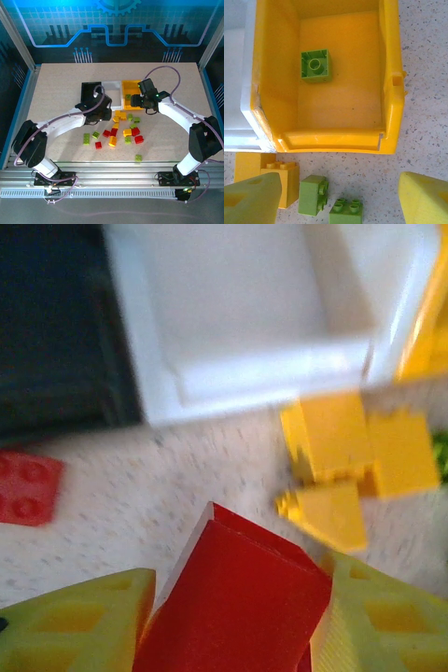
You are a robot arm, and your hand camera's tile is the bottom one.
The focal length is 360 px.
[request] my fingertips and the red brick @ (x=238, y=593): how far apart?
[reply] 22 millimeters
